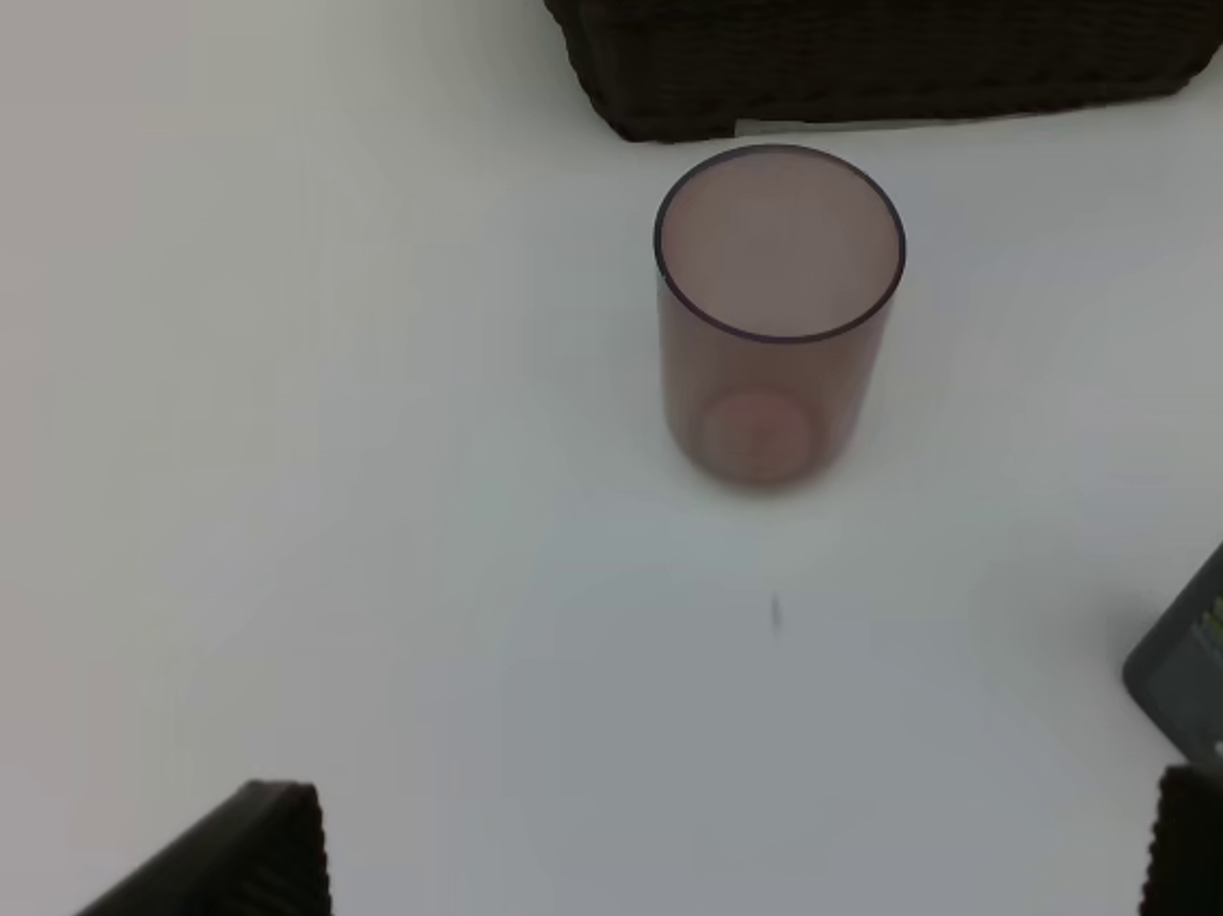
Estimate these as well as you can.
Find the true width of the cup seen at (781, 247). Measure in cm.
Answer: 6 centimetres or so.
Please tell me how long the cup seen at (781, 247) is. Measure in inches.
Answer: 4 inches or so.
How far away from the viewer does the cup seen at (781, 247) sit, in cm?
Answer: It's about 39 centimetres away.
